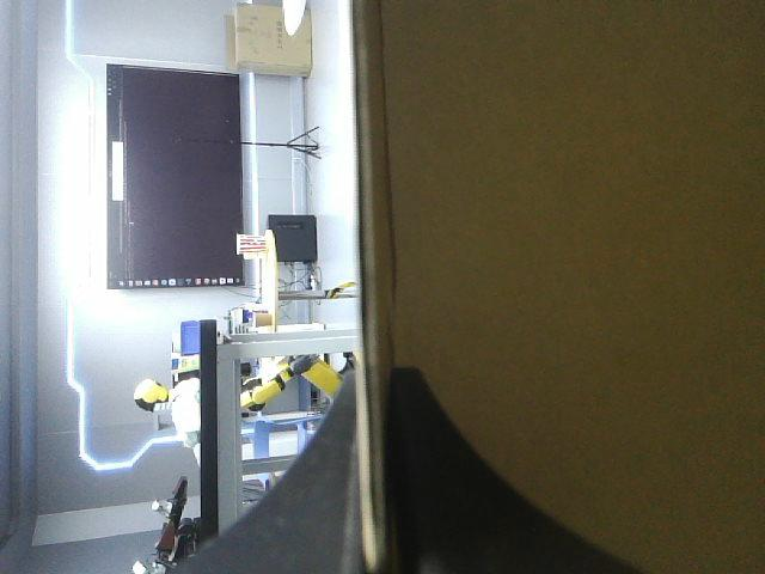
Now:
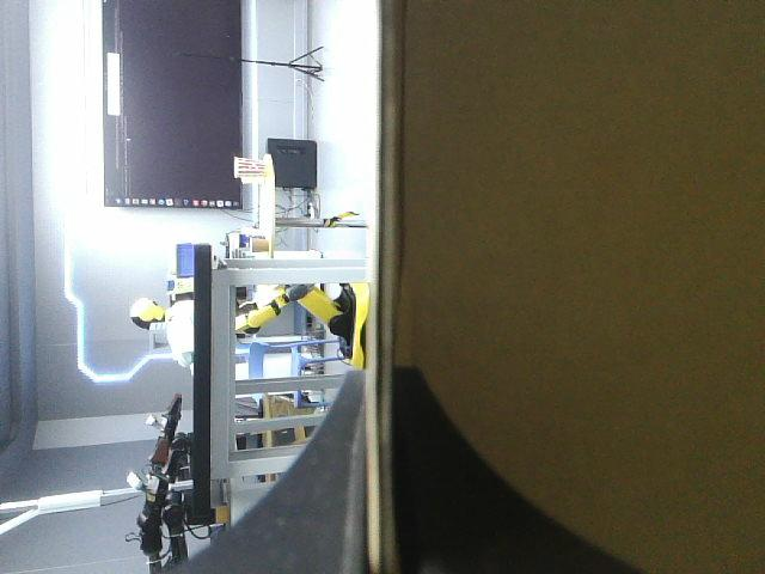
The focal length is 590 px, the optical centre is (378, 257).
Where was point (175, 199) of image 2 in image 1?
[177, 278]
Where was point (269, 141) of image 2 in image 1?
[270, 218]
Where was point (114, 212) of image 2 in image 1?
[117, 294]
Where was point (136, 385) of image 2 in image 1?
[140, 472]
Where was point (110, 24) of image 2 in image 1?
[114, 115]
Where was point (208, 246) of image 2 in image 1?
[213, 321]
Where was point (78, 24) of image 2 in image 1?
[84, 117]
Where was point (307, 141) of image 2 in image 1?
[307, 216]
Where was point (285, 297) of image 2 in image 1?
[289, 370]
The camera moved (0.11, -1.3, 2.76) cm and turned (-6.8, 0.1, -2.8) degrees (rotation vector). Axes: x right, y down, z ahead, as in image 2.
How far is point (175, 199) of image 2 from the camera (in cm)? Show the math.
Same point in image 1: (177, 278)
Lens distortion: small
Without the rotation = (177, 278) rotated by (6.8, -0.1, 2.8) degrees = (176, 198)
Parallax in x = 176 − 175 = 1 px, too small to triangulate
Estimated depth ≈ 523.4 cm
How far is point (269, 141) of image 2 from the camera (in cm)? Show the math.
Same point in image 1: (270, 218)
Lens distortion: small
Without the rotation = (270, 218) rotated by (6.8, -0.1, 2.8) degrees = (271, 141)
Parallax in x = 271 − 269 = 2 px, too small to triangulate
Estimated depth ≈ 536.1 cm
